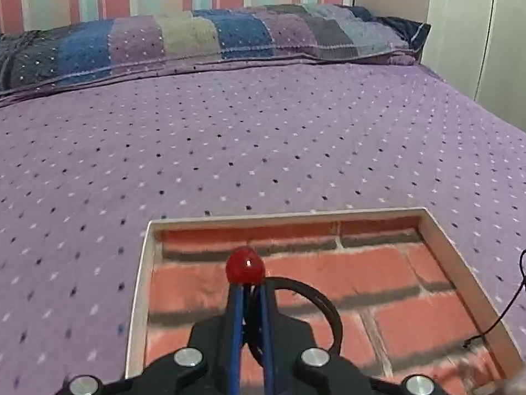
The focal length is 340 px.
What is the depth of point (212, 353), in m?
0.079
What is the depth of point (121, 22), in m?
1.064
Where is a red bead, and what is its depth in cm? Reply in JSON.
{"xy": [244, 265], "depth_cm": 12.3}
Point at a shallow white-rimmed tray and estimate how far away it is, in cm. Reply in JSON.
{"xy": [463, 268], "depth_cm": 30.6}
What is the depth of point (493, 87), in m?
1.280
